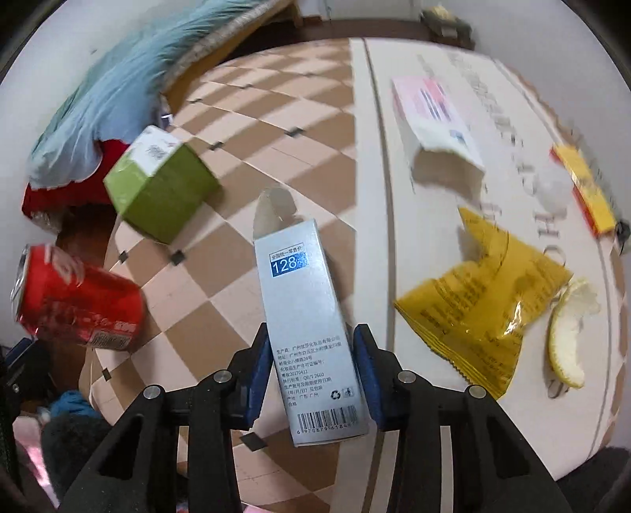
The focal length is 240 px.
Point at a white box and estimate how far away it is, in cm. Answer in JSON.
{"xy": [323, 397], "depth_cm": 8.8}
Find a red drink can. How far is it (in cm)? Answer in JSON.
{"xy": [108, 307], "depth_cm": 12.8}
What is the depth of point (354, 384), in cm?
8.8
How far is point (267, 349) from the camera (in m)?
0.10
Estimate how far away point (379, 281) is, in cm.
14.1
